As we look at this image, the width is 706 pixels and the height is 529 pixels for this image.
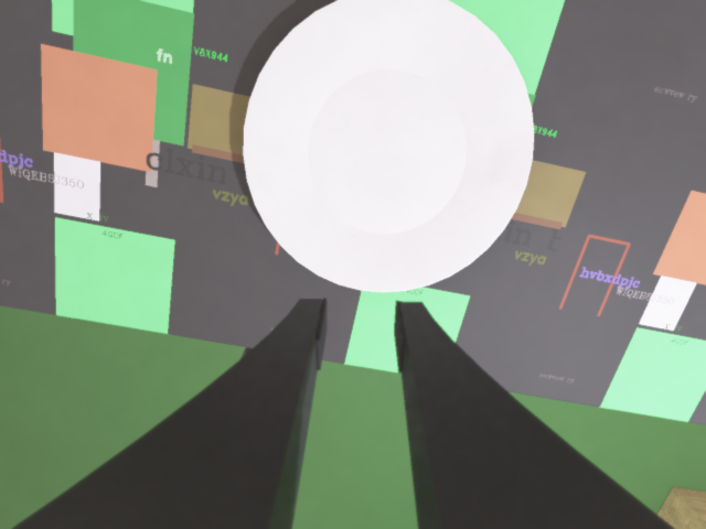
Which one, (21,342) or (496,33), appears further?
(21,342)

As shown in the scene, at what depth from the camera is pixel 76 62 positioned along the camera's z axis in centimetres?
31.8

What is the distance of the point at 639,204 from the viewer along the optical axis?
1.198 feet

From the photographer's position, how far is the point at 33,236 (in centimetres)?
35.9

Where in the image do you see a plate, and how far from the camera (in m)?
[388,142], 0.339 m

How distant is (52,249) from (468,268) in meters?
0.384

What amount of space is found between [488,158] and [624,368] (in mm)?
274

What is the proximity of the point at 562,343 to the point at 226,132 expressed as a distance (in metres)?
0.380

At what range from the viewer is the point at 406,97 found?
0.328 meters

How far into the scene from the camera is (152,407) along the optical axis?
1.259 metres

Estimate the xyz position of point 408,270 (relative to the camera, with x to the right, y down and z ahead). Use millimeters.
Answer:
(51, 6, 362)

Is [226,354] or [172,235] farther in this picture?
[226,354]

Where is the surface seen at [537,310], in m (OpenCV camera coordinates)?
(0.183, 0.045, 0.395)

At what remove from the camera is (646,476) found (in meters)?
1.400

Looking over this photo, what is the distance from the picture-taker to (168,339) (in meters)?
1.190

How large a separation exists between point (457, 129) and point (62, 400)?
57.08 inches

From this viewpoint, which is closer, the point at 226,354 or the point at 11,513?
the point at 226,354

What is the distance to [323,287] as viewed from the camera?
38.1 centimetres
